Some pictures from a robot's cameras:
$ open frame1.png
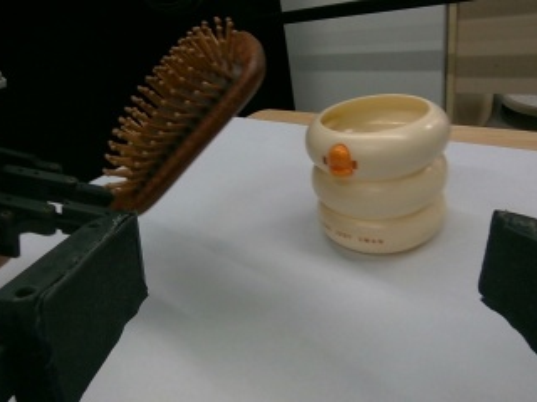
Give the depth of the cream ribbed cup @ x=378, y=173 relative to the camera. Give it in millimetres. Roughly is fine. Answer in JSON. {"estimate_mm": 237}
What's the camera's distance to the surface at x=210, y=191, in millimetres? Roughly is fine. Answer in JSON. {"estimate_mm": 429}
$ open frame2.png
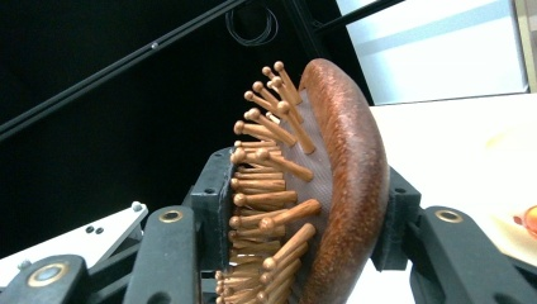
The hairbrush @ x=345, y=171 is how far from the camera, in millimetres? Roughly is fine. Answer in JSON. {"estimate_mm": 68}
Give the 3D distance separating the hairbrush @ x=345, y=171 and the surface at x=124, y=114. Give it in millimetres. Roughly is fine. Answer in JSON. {"estimate_mm": 1220}
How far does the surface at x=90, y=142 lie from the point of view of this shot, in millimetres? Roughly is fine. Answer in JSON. {"estimate_mm": 1079}
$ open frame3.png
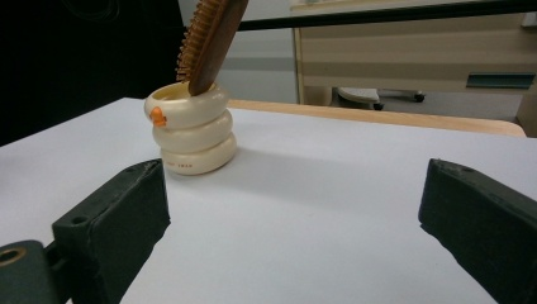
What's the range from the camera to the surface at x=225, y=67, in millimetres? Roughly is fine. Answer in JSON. {"estimate_mm": 1683}
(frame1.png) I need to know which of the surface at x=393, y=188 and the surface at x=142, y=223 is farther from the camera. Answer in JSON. {"estimate": "surface at x=142, y=223"}
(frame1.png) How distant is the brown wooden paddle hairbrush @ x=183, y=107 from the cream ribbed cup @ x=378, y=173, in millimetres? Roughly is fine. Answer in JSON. {"estimate_mm": 128}
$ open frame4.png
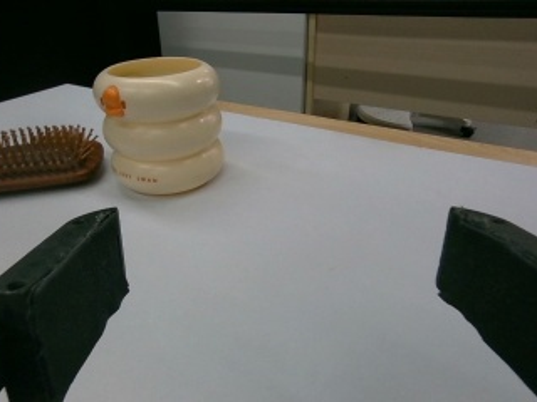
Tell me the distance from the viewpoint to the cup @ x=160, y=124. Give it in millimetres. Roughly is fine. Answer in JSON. {"estimate_mm": 277}
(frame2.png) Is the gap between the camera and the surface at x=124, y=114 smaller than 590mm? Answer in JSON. {"estimate": false}
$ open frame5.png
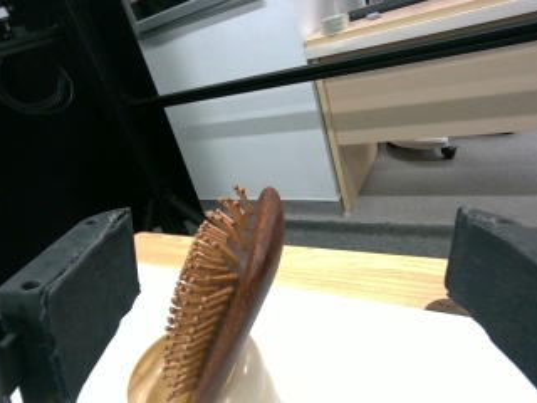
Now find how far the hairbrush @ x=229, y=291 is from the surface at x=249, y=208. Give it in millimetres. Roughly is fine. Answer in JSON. {"estimate_mm": 46}
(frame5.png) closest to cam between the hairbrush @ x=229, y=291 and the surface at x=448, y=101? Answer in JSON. {"estimate": "hairbrush @ x=229, y=291"}
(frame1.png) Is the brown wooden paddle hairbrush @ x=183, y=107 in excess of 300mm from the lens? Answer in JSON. {"estimate": false}
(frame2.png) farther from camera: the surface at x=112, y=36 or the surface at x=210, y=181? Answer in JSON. {"estimate": "surface at x=112, y=36"}
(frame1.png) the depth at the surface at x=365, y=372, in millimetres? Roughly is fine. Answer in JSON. {"estimate_mm": 202}
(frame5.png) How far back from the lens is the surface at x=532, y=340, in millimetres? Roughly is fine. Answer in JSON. {"estimate_mm": 72}
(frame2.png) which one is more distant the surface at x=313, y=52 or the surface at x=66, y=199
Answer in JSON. {"estimate": "surface at x=313, y=52"}
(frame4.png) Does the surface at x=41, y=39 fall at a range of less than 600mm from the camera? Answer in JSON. {"estimate": false}
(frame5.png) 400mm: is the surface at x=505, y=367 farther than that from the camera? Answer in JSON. {"estimate": false}
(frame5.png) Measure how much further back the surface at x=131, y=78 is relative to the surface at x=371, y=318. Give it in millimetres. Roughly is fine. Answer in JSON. {"estimate_mm": 1013}
